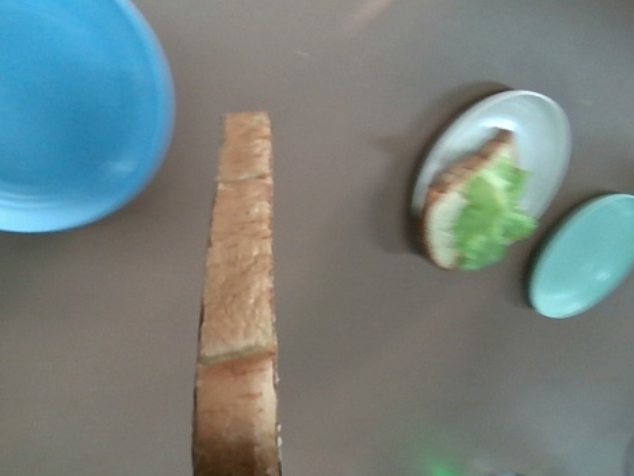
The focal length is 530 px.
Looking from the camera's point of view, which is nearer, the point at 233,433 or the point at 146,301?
the point at 233,433

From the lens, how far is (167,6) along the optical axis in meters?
0.391

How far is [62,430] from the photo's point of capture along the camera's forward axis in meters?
0.530

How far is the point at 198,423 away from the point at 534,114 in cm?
57.9

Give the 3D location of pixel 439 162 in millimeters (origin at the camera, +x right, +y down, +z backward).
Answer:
(127, -78, -567)

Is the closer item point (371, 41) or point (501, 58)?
point (371, 41)

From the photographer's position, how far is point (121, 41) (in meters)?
0.374

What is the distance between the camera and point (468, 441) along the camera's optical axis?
93.8cm

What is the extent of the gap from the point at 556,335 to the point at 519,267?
21.5cm

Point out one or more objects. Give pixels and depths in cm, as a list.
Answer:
- beige plate (527, 128): 60.7 cm

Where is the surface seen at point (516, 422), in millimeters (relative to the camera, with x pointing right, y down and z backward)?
(372, 345, -984)

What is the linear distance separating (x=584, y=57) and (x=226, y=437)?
62.9 cm

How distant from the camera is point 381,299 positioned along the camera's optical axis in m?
0.653

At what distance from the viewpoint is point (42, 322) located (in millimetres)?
461

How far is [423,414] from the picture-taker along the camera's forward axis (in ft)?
2.721

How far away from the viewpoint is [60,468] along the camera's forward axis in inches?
21.77

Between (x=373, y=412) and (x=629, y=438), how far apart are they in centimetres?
88.3

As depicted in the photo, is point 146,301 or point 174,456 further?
point 174,456
